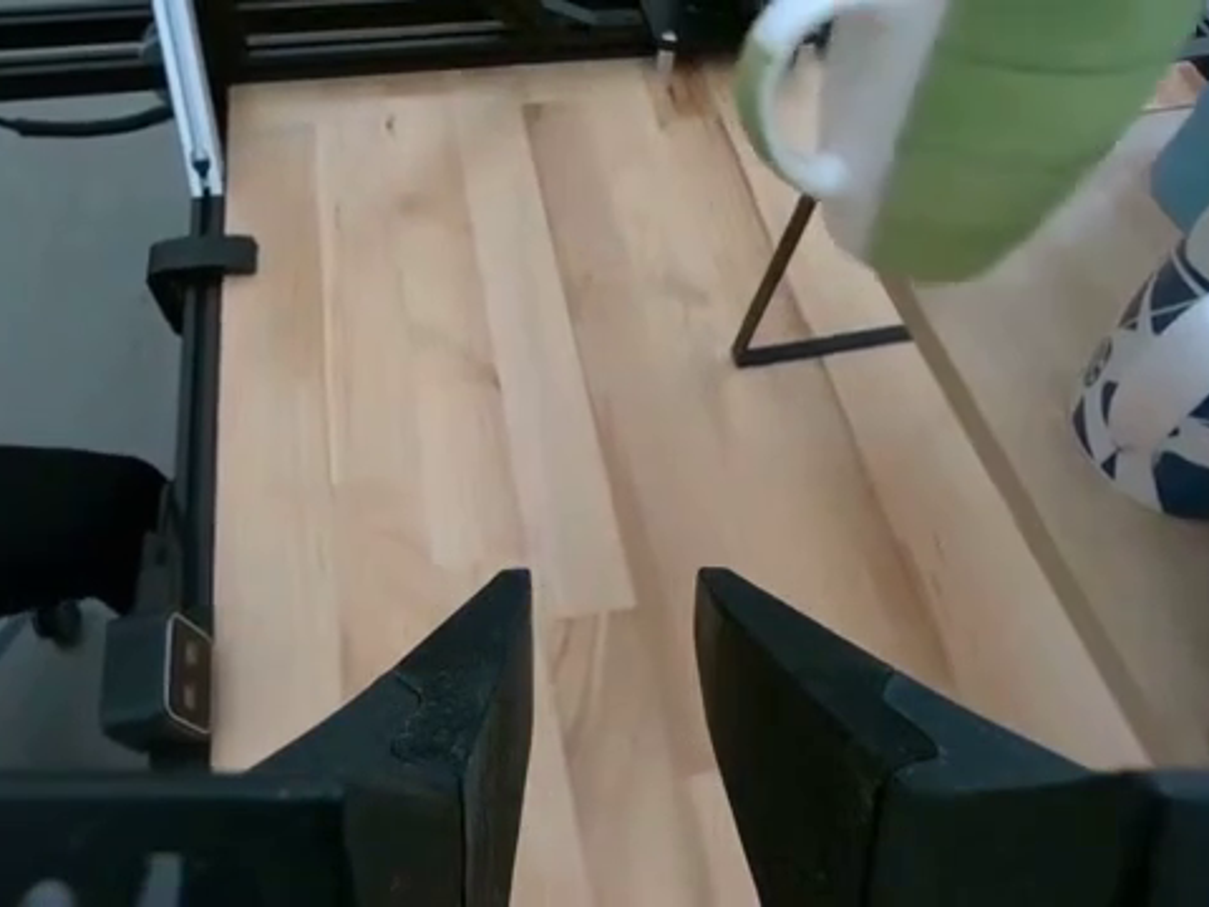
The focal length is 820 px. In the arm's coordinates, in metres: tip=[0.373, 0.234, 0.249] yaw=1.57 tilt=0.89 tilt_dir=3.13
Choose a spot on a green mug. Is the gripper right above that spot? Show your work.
Green mug: at (986, 91)
Spot straight below the gripper: (559, 832)
Offset right in the image ~ 0.100 m
Offset up in the image ~ 0.144 m
Image right, in the arm's axes = (cos(yaw), sin(yaw)) = (cos(1.57), sin(1.57)) = (0.001, 1.000)
Image up, in the arm's axes = (-sin(yaw), cos(yaw)) = (-1.000, 0.001)
Move = offset right * image right + offset up * image up = 0.100 * (0.001, 1.000) + 0.144 * (-1.000, 0.001) = (-0.144, 0.100) m
Target = tip + move = (0.373, 0.234) + (-0.144, 0.100) = (0.229, 0.334) m
Length of the move = sqrt((-0.144)**2 + 0.100**2) = 0.175 m
Lined up (within 0.02 m)? 0.175 >= 0.02, so no
